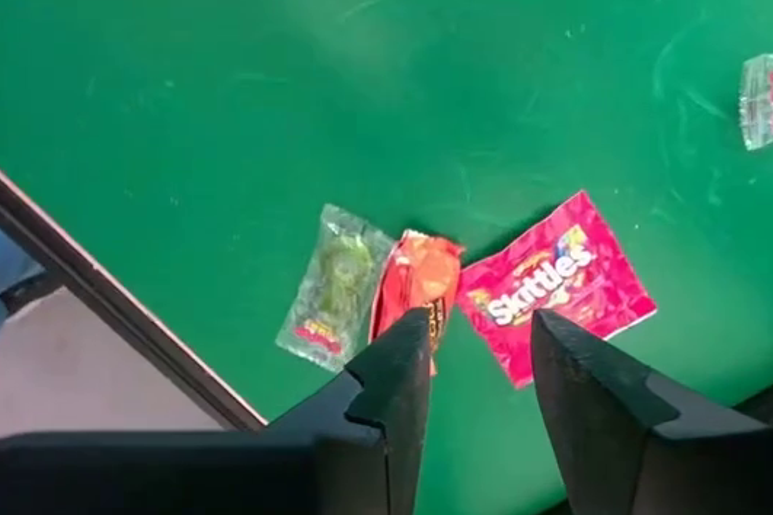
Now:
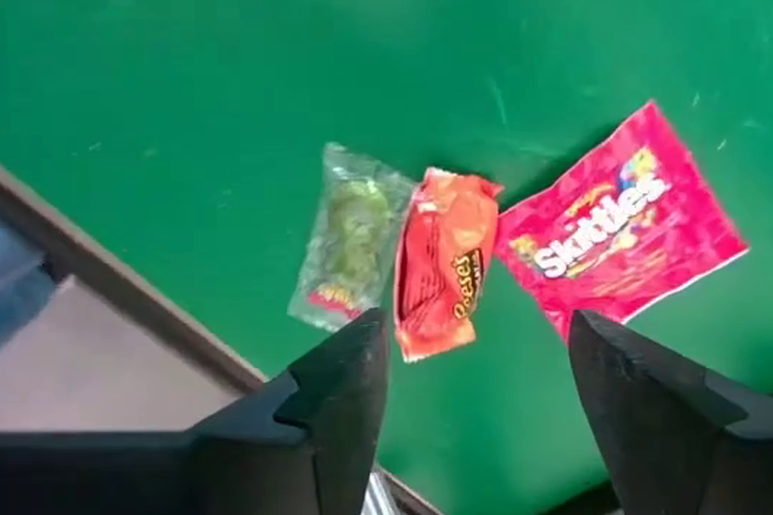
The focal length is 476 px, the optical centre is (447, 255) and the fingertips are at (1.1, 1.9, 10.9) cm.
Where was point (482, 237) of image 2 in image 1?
[446, 288]
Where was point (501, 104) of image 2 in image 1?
[467, 184]
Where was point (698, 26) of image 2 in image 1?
[617, 138]
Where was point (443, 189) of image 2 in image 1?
[416, 247]
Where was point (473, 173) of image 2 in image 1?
[442, 236]
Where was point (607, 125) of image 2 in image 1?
[549, 205]
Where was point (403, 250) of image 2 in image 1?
[380, 295]
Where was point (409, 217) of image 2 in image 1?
[387, 268]
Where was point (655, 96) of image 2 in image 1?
[585, 186]
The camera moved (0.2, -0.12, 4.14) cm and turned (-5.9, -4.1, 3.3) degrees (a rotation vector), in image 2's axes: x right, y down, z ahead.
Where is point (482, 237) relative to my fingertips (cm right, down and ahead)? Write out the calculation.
In image 1: (446, 288)
Lens distortion: small
Without the rotation = (446, 288) rotated by (5.9, 4.1, -3.3) degrees = (481, 238)
Disparity in x = 481 - 482 = -1 px, too small to triangulate
Depth by eye ≈ 18.5 cm
Right of the camera = (x - centre x) * depth / focal length = (482 - 447) * 18.5 / 476 = 1.4 cm
Down from the camera = (y - centre y) * depth / focal length = (237 - 255) * 18.5 / 476 = -0.7 cm
Offset = (right, down, depth) - fingertips = (1.4, -0.7, 18.5) - (1.1, 1.9, 10.9) = (0.3, -2.6, 7.6) cm
Between the fingers? no
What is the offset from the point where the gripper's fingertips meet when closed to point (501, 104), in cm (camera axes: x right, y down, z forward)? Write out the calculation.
In image 1: (467, 184)
Lens distortion: small
Without the rotation = (467, 184) rotated by (5.9, 4.1, -3.3) degrees = (496, 130)
Disparity in y = 130 - 104 = 26 px
Pixels from centre = 130 - 255 = -125 px
Depth = (focal length * move down - pixels from centre * move ahead) / disparity = (476 * (-0.12) - (-125) * 4.14) / 26 = (-57.12 - (-517.5)) / 26 = 460.38 / 26 = 17.7 cm
Right of the camera = (x - centre x) * depth / focal length = (501 - 447) * 17.7 / 476 = 2.0 cm
Down from the camera = (y - centre y) * depth / focal length = (104 - 255) * 17.7 / 476 = -5.6 cm
Offset = (right, down, depth) - fingertips = (2.0, -5.6, 17.7) - (1.1, 1.9, 10.9) = (0.9, -7.5, 6.8) cm
Between the fingers? no
